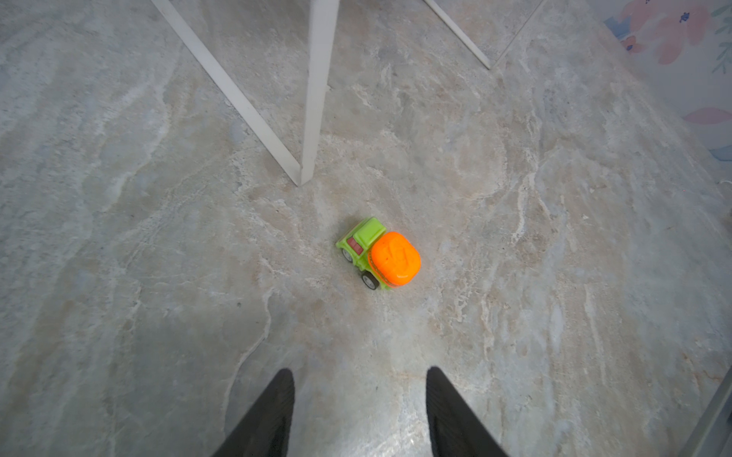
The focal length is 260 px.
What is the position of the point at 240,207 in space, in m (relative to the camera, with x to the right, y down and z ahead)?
(-0.080, -0.016, 0.172)

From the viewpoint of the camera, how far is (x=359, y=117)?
0.752 ft

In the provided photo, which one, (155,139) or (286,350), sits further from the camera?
(155,139)

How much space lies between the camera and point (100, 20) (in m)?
0.190

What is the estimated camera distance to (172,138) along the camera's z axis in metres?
0.175

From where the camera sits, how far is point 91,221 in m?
0.146

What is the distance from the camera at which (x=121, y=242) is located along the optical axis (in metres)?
0.146

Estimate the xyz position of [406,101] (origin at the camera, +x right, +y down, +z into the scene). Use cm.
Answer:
(4.7, -12.2, 25.4)

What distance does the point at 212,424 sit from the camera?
0.131 m

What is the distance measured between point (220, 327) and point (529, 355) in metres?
0.219

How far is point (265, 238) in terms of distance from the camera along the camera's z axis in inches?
6.69

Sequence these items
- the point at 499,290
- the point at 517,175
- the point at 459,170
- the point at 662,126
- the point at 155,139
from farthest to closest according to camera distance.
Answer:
the point at 662,126
the point at 517,175
the point at 459,170
the point at 499,290
the point at 155,139

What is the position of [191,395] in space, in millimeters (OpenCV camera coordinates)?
(-87, 78, 133)

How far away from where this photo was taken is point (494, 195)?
0.244 m

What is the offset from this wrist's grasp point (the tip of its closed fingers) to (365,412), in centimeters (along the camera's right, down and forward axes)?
(0.4, 4.8, 5.8)

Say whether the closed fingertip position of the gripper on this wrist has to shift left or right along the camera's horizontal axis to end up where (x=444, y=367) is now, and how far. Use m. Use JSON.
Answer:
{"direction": "right", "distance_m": 0.059}

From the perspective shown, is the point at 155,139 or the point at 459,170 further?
the point at 459,170

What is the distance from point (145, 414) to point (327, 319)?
0.321 ft

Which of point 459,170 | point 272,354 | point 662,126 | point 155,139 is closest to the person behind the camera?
point 272,354

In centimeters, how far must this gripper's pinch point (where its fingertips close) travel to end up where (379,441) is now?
8.4

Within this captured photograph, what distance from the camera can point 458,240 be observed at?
214mm

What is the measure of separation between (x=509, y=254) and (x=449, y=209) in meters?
0.065

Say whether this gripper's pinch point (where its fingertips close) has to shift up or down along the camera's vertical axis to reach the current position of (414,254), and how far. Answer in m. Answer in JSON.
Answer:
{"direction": "up", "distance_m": 0.039}

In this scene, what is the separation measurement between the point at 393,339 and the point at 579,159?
1.023 feet

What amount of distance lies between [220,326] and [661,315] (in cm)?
39.4

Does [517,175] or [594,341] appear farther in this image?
[517,175]

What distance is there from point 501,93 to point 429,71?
0.320 ft
